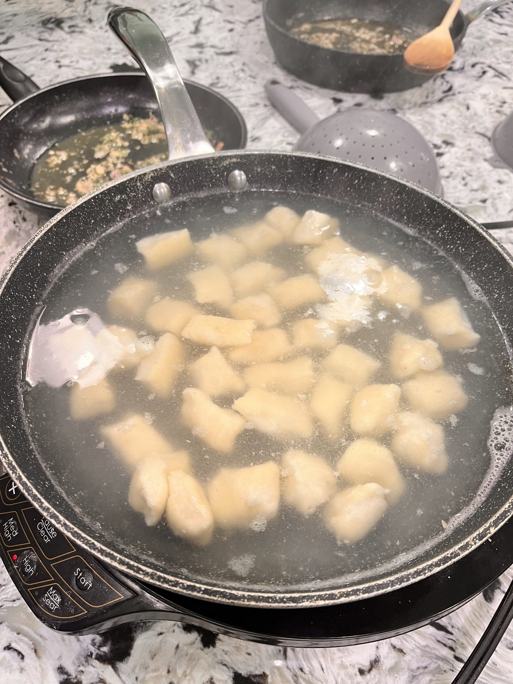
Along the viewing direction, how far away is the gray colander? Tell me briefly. About 53.3 cm.
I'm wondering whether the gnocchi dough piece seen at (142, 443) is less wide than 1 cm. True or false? False
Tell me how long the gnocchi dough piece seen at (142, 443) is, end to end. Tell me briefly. close to 5.7 cm
